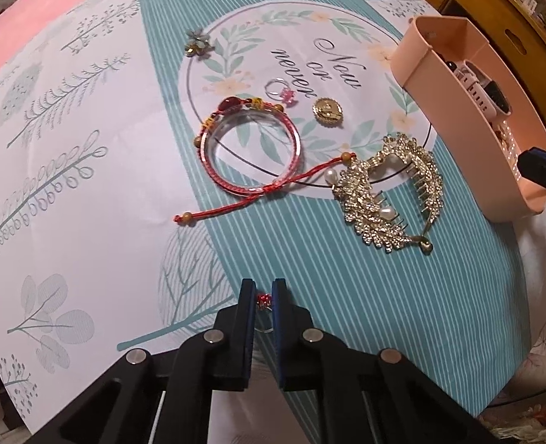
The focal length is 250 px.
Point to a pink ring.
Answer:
(283, 91)

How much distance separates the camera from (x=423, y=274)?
138mm

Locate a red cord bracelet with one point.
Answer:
(256, 155)

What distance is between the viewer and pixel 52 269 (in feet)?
0.407

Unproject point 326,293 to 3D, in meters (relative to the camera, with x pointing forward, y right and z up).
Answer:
(0.133, 0.030, -0.039)

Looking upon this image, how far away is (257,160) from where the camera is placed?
0.144m

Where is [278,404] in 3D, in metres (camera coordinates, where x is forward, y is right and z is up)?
(0.120, 0.004, -0.106)

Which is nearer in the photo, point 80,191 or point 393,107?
point 80,191

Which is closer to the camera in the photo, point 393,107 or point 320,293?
point 320,293

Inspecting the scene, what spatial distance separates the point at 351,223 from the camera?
14.1 cm

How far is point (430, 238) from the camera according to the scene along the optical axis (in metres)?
0.142

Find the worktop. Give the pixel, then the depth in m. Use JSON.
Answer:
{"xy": [64, 213], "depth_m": 0.131}

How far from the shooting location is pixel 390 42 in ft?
0.569

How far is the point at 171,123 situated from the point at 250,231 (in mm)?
86

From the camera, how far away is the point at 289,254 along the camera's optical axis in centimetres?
13.6

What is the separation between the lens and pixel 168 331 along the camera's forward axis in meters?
0.125

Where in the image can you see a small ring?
(264, 303)

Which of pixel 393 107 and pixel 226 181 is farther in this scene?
pixel 393 107

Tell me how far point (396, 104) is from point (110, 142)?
206mm

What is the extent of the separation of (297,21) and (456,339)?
280 millimetres

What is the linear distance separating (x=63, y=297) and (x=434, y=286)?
24.4cm

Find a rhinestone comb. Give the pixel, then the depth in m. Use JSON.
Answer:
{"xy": [388, 192], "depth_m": 0.146}

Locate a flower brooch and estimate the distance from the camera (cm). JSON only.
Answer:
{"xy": [197, 43], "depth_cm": 14.8}
